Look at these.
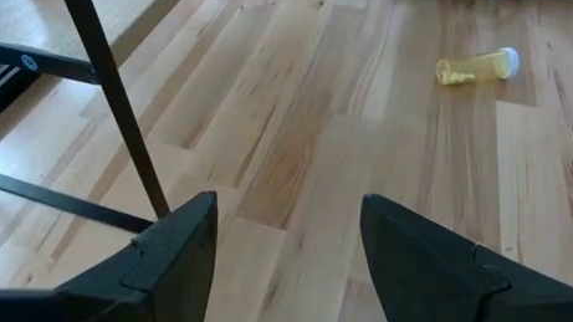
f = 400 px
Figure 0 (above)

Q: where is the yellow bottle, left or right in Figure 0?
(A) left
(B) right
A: (B) right
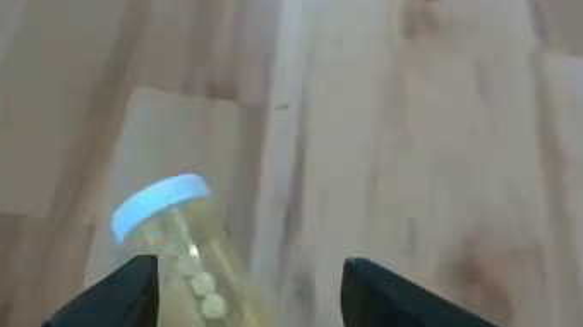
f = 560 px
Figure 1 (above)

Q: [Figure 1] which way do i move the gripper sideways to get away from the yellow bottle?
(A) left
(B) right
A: (B) right
